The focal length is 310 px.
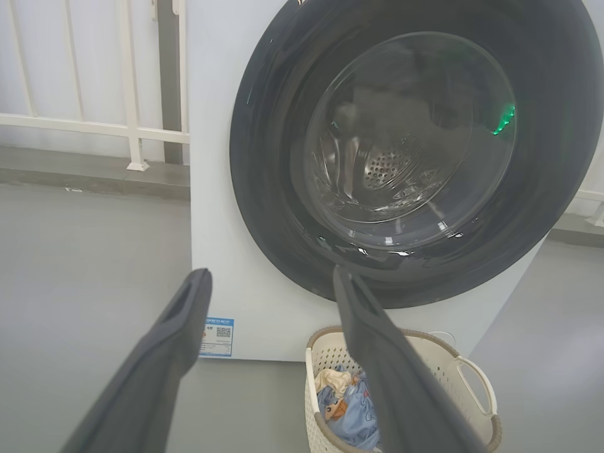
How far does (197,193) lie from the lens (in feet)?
1.432

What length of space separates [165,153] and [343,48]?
1100 mm

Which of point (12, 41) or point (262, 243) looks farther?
point (12, 41)

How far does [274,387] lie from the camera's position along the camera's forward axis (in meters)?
0.600

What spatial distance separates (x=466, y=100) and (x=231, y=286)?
44.9cm

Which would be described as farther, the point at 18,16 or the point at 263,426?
the point at 18,16

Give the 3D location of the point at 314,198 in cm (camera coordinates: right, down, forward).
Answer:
(1.9, -4.2, 47.8)

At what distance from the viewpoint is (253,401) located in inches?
22.28

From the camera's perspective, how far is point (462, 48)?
38.6cm

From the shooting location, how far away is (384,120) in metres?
0.452

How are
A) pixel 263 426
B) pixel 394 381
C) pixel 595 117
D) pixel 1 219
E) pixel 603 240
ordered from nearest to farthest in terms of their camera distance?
pixel 394 381 < pixel 595 117 < pixel 263 426 < pixel 1 219 < pixel 603 240

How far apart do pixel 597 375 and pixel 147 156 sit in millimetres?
1650

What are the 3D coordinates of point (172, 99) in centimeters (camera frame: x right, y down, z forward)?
(-48.7, -48.0, 114.5)

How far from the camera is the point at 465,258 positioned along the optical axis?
499 mm

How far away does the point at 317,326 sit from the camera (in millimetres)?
588

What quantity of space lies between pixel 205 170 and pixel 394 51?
283 millimetres

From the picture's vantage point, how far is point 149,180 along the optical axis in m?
1.200

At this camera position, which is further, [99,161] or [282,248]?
[99,161]

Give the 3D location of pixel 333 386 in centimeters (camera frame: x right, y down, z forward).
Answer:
(5.8, 29.0, 54.5)

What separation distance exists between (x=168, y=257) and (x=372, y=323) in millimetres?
944

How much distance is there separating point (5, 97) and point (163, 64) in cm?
65.0

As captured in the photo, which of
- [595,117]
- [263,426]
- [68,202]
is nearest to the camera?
[595,117]

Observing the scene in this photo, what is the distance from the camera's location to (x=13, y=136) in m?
1.203
